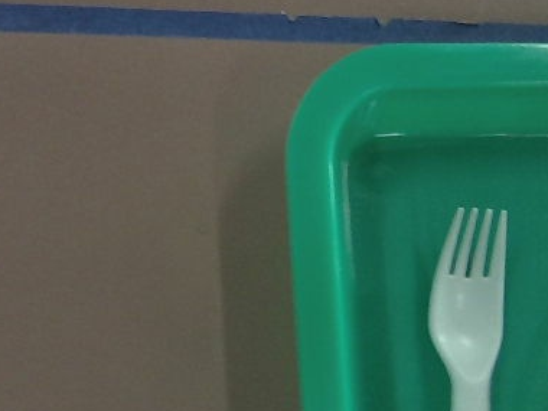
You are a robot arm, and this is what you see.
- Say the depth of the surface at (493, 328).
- 23.0 centimetres.
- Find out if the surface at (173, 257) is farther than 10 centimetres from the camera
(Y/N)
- Y.
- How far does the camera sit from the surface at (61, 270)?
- 22.4 centimetres.
